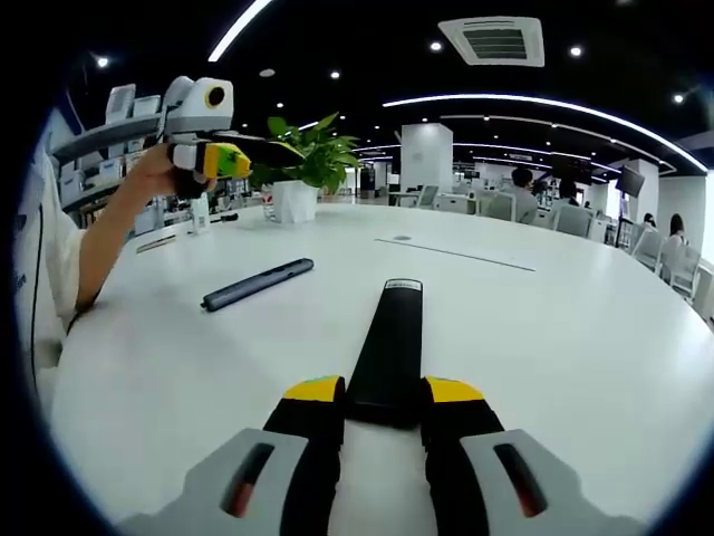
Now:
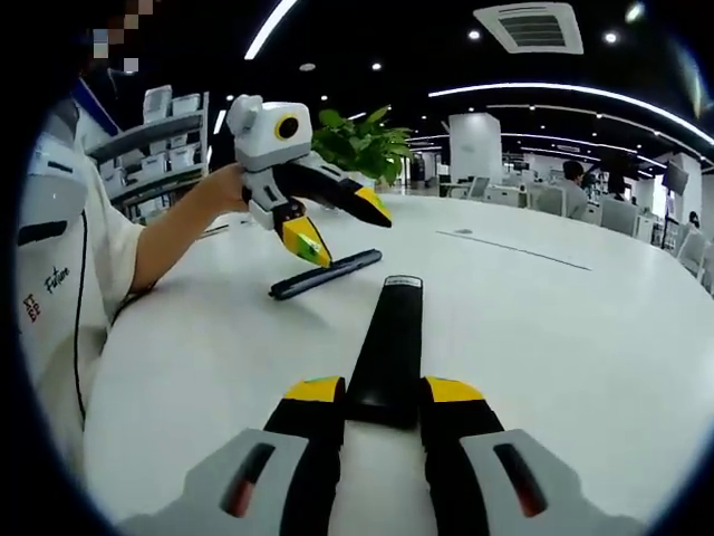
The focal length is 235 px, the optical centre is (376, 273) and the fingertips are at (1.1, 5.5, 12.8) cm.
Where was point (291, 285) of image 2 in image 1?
[224, 295]
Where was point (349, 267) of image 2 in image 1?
[280, 276]
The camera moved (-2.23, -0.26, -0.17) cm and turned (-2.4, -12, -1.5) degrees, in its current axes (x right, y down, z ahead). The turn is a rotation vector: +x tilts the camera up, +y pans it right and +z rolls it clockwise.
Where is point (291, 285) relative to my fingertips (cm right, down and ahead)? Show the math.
In image 1: (224, 295)
Lens distortion: too large to triangulate
Depth ≈ 23.0 cm
Right of the camera ≈ -8.7 cm
Down from the camera ≈ 1.2 cm
Offset = (right, down, depth) - fingertips = (-8.7, 1.2, 23.0) - (1.1, 5.5, 12.8) = (-9.8, -4.3, 10.2) cm
Is that point where the fingertips would close? no
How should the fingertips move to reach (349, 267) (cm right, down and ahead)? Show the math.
In image 1: (280, 276)
Lens distortion: too large to triangulate
Depth ≈ 27.6 cm
Right of the camera = (x - centre x) · depth / focal length = (349 - 376) · 27.6 / 235 = -3.2 cm
Down from the camera = (y - centre y) · depth / focal length = (267 - 273) · 27.6 / 235 = -0.7 cm
Offset = (right, down, depth) - fingertips = (-3.2, -0.7, 27.6) - (1.1, 5.5, 12.8) = (-4.3, -6.2, 14.8) cm
Is that point where the fingertips would close? no
